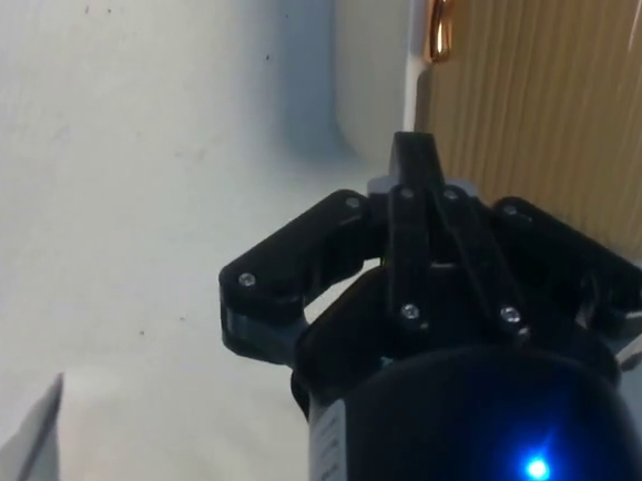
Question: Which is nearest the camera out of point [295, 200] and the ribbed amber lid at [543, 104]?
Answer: the ribbed amber lid at [543, 104]

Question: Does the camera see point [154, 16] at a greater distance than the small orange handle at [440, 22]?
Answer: yes

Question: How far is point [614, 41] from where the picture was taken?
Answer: 340 millimeters

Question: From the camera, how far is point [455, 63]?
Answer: 388 millimeters

